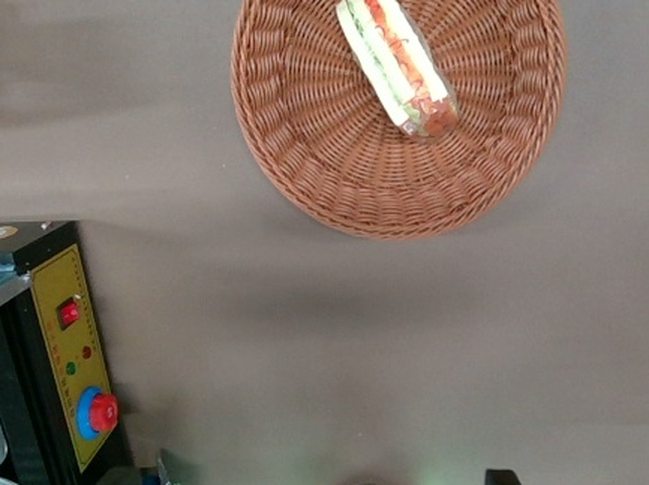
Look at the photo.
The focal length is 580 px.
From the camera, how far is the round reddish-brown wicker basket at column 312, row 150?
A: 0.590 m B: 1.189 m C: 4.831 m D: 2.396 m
A
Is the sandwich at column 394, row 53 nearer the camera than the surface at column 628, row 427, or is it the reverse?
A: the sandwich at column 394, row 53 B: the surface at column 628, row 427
A
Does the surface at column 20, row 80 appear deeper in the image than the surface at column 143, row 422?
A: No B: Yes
A
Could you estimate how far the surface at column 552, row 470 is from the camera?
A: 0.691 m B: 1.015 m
A
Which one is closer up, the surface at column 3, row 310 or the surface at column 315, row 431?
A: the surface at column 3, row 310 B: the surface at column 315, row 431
A
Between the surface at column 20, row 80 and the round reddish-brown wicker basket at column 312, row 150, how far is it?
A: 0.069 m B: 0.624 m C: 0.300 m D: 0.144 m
C
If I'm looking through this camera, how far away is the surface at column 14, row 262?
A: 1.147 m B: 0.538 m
B
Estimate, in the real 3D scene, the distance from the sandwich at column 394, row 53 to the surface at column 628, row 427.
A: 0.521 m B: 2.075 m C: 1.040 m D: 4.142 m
A
